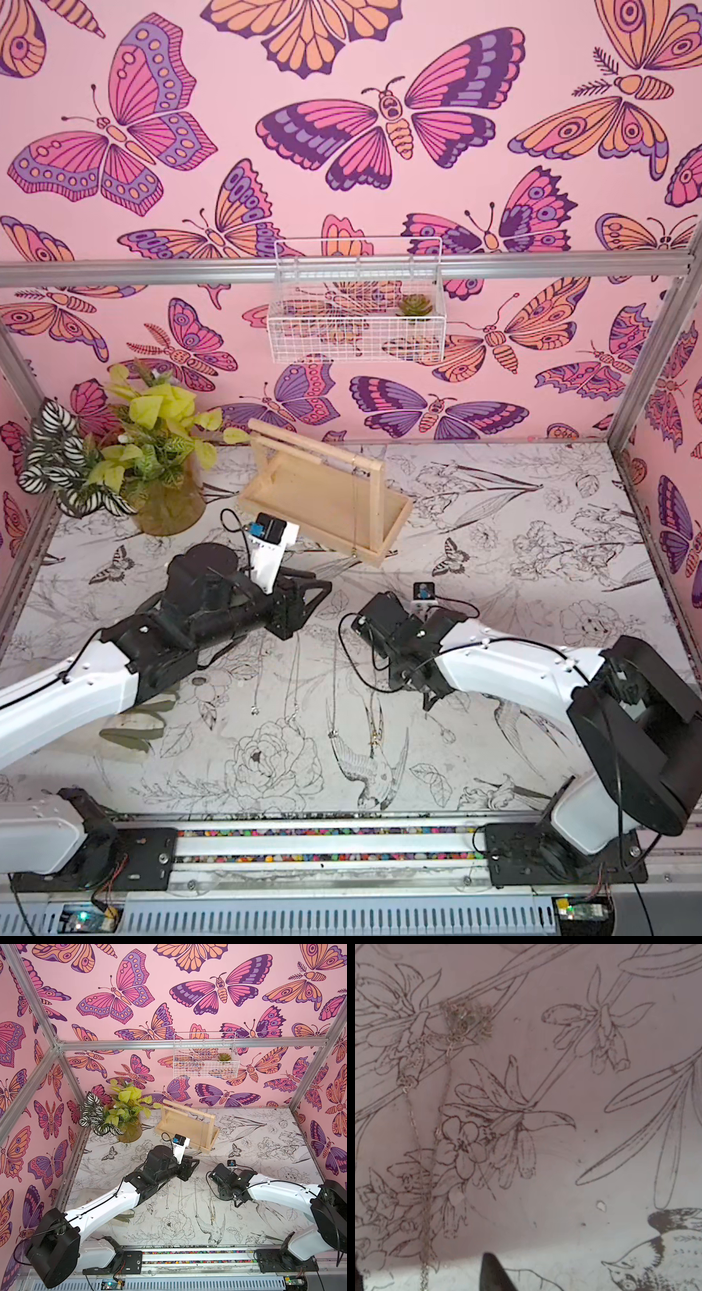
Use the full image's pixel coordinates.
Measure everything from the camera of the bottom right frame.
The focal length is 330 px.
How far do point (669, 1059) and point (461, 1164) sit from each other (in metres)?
0.095

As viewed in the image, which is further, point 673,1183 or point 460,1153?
point 673,1183

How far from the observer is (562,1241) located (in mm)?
149

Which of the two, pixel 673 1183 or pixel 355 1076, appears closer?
pixel 355 1076

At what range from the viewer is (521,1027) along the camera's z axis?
0.433 feet

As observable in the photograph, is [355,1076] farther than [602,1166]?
No

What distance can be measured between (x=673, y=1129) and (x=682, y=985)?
0.181 feet

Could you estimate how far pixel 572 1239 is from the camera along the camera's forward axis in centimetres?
15.1

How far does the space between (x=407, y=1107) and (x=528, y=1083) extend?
0.158 feet

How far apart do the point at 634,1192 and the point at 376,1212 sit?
0.106 metres

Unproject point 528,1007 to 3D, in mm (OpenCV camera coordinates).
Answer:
(-1, -40, 132)

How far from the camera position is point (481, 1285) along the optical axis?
0.102 m

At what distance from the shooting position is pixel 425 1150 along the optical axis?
121 mm

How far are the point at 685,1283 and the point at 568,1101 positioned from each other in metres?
0.090

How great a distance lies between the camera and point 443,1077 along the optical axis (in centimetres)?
12.1

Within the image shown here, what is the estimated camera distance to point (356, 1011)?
104mm

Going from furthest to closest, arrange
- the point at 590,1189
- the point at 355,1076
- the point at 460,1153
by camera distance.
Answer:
1. the point at 590,1189
2. the point at 460,1153
3. the point at 355,1076

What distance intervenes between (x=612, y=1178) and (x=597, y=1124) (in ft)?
0.070

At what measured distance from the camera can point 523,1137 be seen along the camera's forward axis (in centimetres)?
13.7

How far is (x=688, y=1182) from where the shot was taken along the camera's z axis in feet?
0.560

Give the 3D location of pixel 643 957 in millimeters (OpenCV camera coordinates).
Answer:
(43, -61, 151)

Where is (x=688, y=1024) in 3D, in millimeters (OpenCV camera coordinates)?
(62, -37, 163)

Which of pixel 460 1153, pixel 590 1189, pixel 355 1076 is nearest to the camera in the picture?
pixel 355 1076
